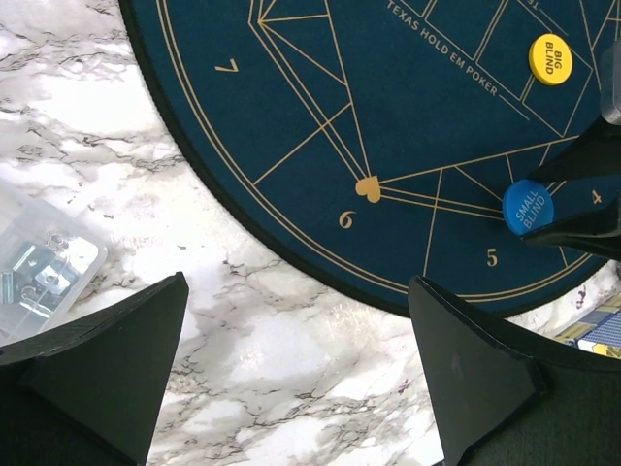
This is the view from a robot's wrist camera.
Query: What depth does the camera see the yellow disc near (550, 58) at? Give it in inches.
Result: 14.8 inches
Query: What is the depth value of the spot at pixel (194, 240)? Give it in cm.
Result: 28.1 centimetres
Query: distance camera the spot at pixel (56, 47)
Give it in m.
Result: 0.259 metres
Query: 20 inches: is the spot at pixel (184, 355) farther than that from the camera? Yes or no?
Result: No
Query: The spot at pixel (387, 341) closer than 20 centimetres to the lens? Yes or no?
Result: No
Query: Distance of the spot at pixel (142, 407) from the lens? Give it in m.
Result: 0.111 metres
